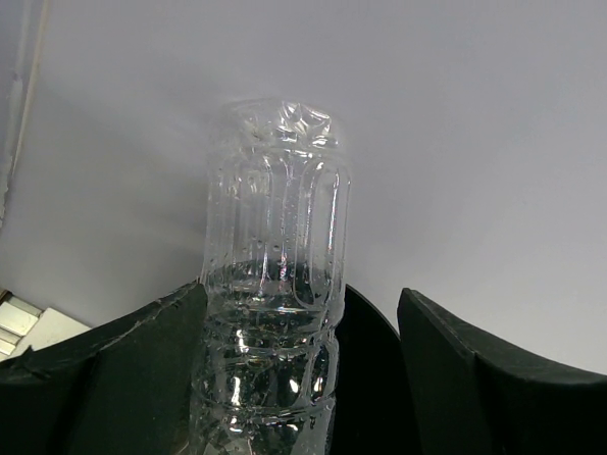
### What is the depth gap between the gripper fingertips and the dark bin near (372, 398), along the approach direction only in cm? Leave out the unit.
0.7

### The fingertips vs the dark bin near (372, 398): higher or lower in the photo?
higher

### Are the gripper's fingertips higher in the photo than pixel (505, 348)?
yes

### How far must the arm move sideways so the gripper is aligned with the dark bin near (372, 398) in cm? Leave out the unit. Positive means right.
+4.2

